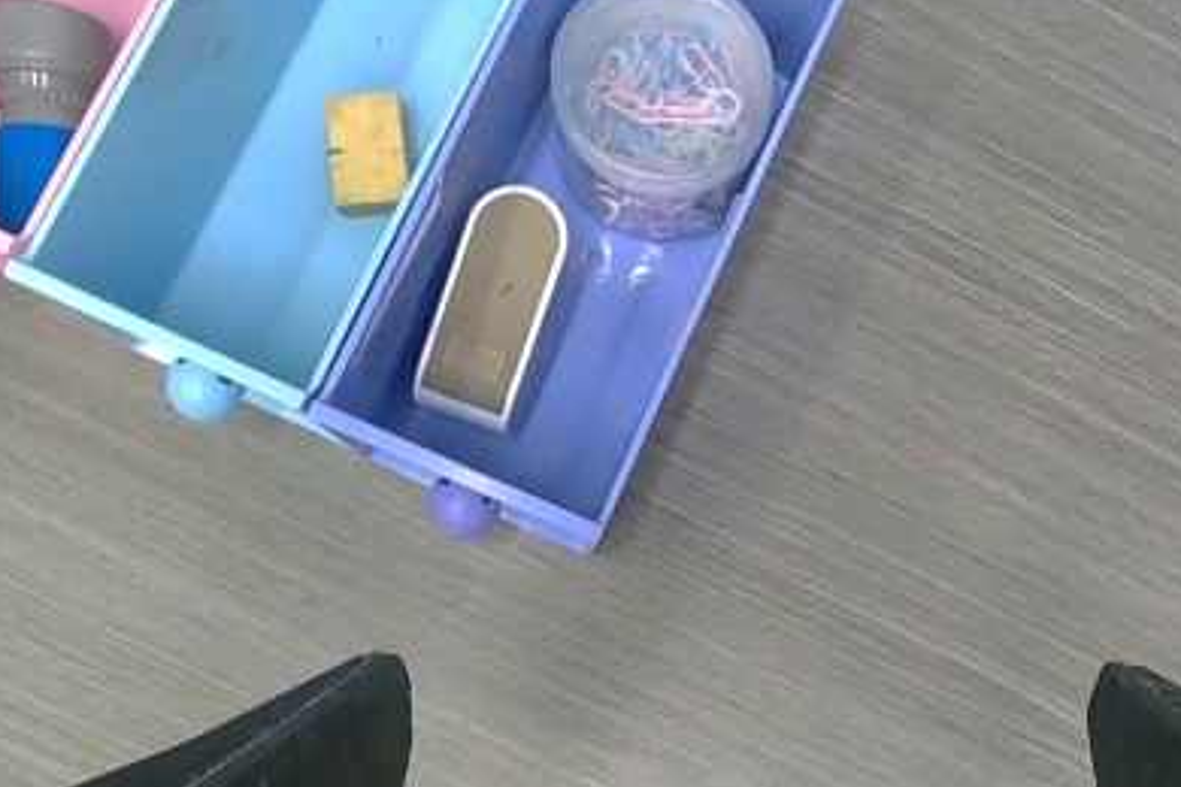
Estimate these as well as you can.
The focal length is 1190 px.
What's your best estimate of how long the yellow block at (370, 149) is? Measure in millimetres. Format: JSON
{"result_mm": 34}
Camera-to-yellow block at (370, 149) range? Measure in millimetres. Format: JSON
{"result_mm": 342}
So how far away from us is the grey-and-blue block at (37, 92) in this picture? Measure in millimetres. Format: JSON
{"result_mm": 321}
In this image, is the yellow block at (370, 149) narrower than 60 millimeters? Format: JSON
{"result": true}
